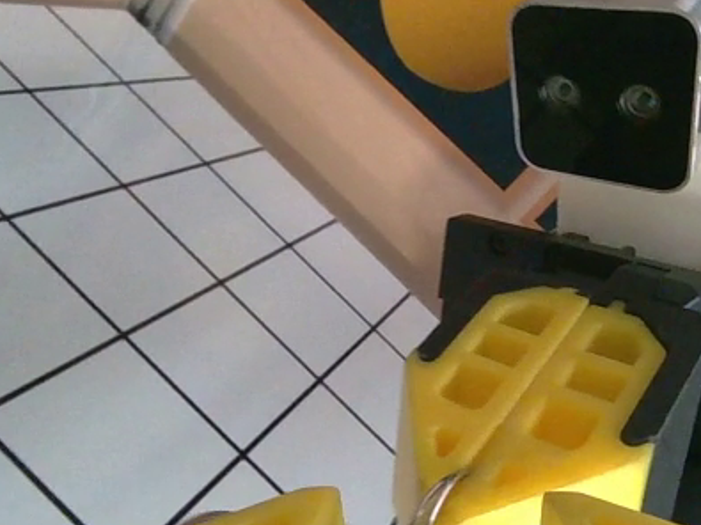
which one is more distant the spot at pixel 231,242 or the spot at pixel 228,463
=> the spot at pixel 231,242
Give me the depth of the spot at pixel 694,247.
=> ~16.6 cm
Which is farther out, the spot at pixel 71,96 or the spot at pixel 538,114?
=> the spot at pixel 71,96
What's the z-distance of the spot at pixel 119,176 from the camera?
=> ~53.3 cm
